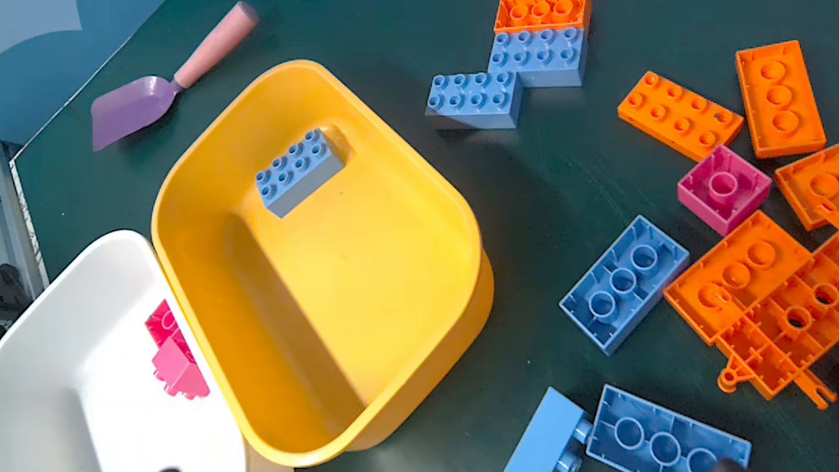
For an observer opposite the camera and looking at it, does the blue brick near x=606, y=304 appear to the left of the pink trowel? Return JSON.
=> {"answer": "yes"}
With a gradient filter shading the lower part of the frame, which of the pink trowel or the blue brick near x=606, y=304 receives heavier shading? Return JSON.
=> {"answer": "the blue brick"}
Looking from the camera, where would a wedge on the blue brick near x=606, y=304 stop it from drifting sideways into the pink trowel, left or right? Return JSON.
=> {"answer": "left"}
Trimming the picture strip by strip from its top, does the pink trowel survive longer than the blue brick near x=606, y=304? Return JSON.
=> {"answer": "no"}
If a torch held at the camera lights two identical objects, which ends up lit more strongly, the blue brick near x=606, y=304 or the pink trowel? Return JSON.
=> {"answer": "the blue brick"}
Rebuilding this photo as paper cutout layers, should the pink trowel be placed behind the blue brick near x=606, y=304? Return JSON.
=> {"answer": "yes"}
